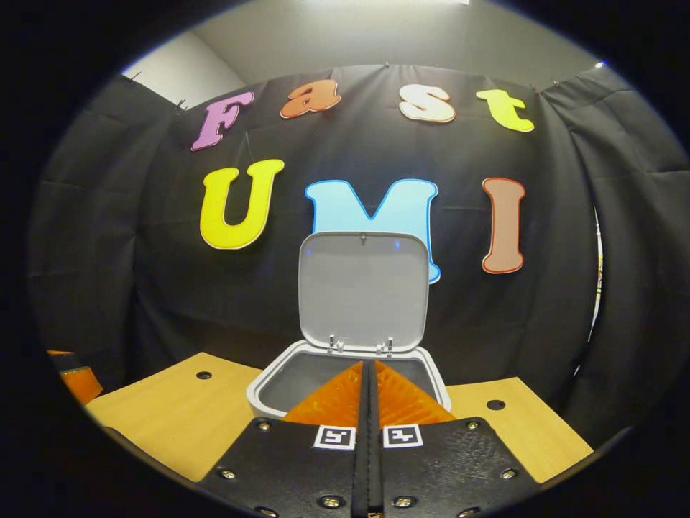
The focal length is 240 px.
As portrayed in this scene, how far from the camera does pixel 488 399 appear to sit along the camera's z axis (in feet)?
1.400

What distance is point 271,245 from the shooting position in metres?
0.593

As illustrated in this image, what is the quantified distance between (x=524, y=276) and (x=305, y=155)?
740 mm

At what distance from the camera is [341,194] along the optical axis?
552 millimetres

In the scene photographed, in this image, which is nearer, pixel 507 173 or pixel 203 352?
pixel 507 173

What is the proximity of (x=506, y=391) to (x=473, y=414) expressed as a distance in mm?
182

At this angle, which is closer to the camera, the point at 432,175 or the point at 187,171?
the point at 432,175

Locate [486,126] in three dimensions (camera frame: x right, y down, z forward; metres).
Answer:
(0.420, -0.478, 0.495)

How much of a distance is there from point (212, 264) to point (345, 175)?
1.607ft

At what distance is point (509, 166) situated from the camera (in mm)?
483

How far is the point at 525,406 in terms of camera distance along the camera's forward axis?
33.5 cm

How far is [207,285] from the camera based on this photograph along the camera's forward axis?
63.5 centimetres

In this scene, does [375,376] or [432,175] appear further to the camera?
[432,175]

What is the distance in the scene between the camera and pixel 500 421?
0.308m

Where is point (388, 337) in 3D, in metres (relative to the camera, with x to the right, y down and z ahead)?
(0.064, 0.136, 0.325)

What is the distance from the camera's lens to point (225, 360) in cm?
66.4

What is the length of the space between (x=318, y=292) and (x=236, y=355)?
55.7 cm

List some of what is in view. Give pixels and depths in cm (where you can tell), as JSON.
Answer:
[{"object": "garbage bin", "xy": [279, 392], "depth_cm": 23.5}, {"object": "desktop", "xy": [179, 417]}]
